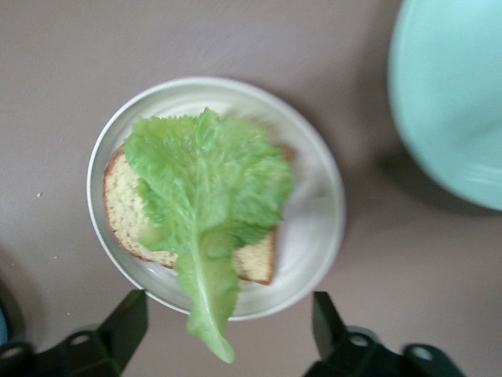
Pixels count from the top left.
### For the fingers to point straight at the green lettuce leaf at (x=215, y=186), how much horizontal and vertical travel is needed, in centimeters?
left 1.4 cm, then up 5.7 cm

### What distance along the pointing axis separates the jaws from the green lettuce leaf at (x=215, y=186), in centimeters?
4.9 cm

